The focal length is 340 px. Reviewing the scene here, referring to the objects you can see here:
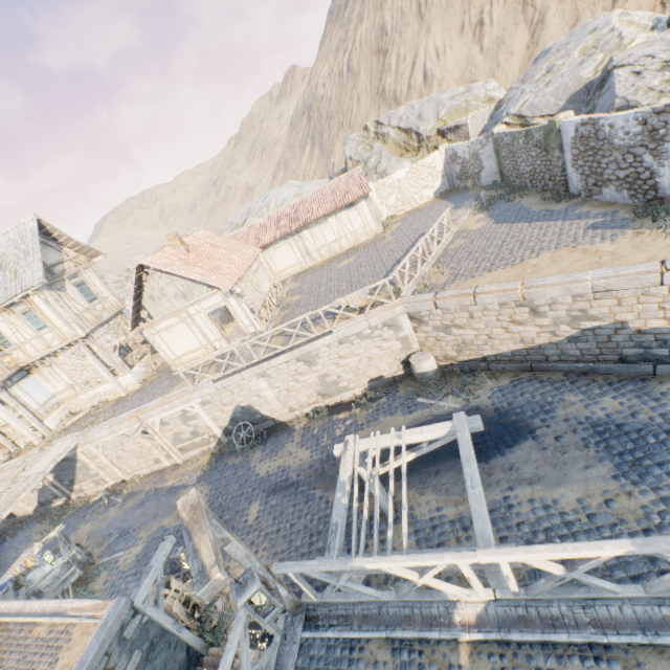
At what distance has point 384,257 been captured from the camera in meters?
19.4

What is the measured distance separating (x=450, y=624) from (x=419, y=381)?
9748 millimetres

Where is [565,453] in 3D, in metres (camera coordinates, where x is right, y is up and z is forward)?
(6.21, -3.19, 9.01)

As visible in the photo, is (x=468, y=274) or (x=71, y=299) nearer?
(x=468, y=274)

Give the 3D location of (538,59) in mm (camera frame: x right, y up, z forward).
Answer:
(13533, 18334, 22266)

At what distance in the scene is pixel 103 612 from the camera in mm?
7262

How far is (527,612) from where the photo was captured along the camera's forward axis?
4.25 metres

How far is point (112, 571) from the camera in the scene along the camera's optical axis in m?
12.9

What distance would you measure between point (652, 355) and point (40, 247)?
24.9 m

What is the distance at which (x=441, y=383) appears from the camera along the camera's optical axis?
13.4 meters

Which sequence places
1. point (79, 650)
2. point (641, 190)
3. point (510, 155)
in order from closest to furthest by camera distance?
point (79, 650), point (641, 190), point (510, 155)

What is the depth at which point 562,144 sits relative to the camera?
13914 millimetres

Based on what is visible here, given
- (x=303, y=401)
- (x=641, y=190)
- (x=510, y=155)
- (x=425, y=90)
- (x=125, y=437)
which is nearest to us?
(x=641, y=190)

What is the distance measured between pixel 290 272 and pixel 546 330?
1881 cm

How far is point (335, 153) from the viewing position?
56312 mm

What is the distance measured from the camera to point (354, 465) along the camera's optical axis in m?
8.22

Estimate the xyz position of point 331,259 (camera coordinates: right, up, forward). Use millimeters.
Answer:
(-270, 5600, 24719)

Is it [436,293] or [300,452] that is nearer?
[436,293]

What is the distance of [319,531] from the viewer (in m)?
10.4

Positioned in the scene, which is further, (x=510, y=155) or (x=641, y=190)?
(x=510, y=155)

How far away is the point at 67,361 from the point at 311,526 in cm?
1724

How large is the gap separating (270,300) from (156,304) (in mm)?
5954

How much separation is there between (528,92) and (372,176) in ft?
40.2
